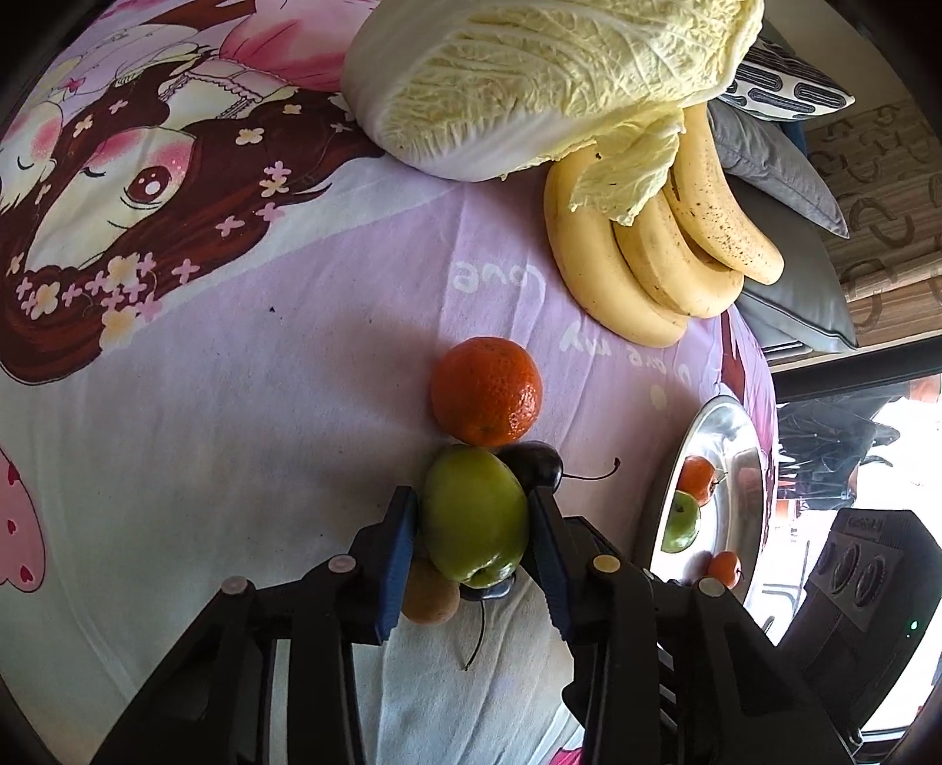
Input: Camera stays still; the pink printed cloth at (265, 412) moves. Right or left to be horizontally centred?
(A) left (B) right
Output: B
Input: To put the brown longan at the mandarin, which way in the frame must it move? Select up or down.
(A) down (B) up
Output: B
Input: If the robot picked up the pink printed cloth at (265, 412), would it need to carry it left or right to reach the dark cherry?
(A) left (B) right
Output: B
Input: Can you tell me if the mandarin is narrow enough for a gripper that opens to 23 mm?
(A) No (B) Yes
Output: A
Input: When the brown longan is moved to the pink printed cloth at (265, 412), does it go right or left in the photo?
(A) left (B) right
Output: A
